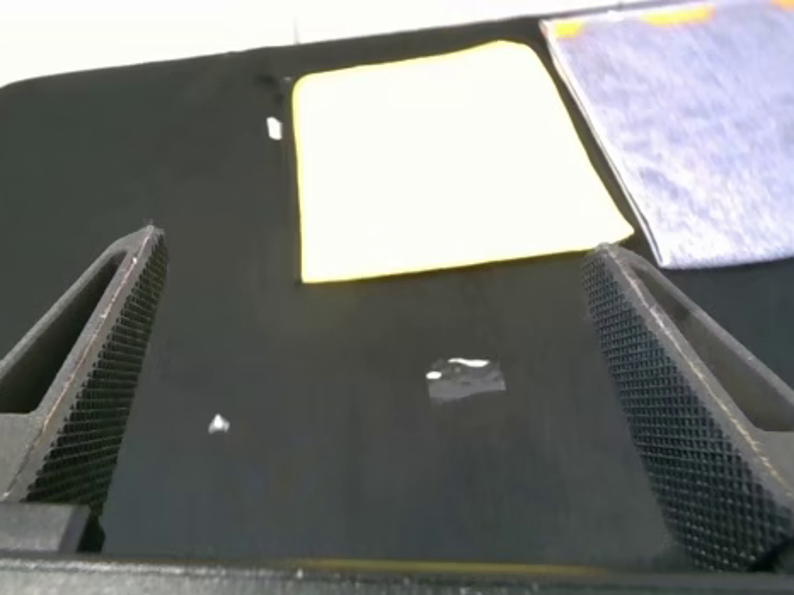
**Question:** Check whether the width of the yellow towel near (445, 162) is under 62 centimetres. Answer yes or no.
**Answer:** Yes.

